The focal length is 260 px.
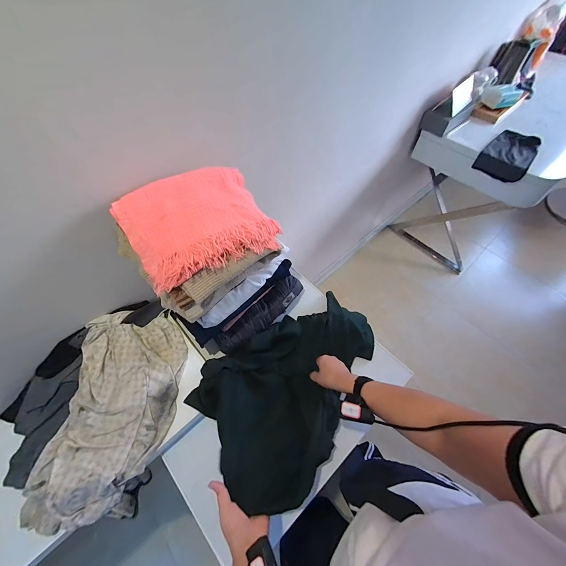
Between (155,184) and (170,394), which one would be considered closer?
(155,184)

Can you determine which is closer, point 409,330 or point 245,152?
point 409,330

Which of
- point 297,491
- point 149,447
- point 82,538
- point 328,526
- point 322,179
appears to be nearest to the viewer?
point 297,491

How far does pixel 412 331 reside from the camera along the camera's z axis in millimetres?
1445

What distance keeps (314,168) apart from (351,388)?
157.7 cm

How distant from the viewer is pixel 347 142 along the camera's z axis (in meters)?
1.555

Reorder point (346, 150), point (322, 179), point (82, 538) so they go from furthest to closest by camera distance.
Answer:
point (322, 179), point (346, 150), point (82, 538)

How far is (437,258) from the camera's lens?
1712 mm

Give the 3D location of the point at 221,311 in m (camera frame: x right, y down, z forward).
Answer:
(-0.138, 0.065, 0.582)

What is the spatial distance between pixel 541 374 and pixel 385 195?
1.263 m

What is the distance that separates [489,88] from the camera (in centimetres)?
121.8

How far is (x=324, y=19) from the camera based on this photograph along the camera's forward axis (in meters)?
1.267

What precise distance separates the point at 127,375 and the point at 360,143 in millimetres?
1606

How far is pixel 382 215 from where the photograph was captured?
175.6cm

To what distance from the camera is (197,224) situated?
48.3 centimetres

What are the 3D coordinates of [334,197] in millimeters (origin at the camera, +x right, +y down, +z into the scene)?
(355, -596, 1794)

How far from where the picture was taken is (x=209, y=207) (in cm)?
50.2

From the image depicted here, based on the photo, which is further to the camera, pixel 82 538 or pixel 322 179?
pixel 322 179

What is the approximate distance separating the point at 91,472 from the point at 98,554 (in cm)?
102.5

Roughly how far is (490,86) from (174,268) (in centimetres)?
167.2

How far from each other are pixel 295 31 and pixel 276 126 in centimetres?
45.5

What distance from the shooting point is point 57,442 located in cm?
51.5

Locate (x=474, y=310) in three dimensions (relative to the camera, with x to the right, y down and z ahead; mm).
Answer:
(1232, 176, 1661)
